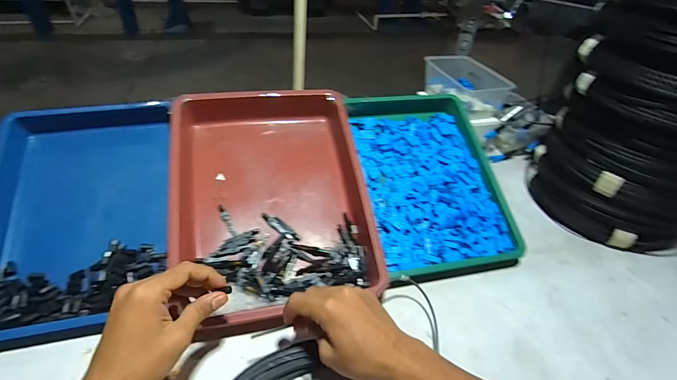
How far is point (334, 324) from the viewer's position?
323 mm

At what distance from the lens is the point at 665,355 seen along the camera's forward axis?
429 millimetres

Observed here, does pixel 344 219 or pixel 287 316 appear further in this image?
pixel 344 219

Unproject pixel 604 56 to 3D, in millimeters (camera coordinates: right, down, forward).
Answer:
(371, -186, 486)

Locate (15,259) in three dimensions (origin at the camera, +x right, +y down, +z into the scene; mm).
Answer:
(-412, 89, 445)

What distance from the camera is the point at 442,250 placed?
19.99 inches

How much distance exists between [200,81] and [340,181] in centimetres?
244.4

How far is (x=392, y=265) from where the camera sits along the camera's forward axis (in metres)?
0.48

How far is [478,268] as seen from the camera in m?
0.52

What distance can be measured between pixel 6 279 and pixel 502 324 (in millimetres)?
627

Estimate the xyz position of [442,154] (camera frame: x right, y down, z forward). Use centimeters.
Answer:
(18.1, -6.3, 60.9)

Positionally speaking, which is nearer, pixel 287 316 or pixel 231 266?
pixel 287 316

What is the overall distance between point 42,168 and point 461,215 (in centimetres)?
61.4

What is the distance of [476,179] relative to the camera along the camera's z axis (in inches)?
22.91

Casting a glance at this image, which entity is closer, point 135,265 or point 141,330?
point 141,330

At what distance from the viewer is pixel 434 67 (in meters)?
0.73

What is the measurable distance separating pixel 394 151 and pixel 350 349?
360 millimetres

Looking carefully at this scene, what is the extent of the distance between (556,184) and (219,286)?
0.57 meters

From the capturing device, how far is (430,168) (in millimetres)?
592

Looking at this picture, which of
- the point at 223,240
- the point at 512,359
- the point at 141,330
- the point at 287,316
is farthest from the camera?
the point at 223,240

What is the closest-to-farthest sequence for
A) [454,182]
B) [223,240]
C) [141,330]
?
[141,330] → [223,240] → [454,182]

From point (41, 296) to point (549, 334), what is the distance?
24.81 inches

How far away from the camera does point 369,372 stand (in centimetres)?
30.9
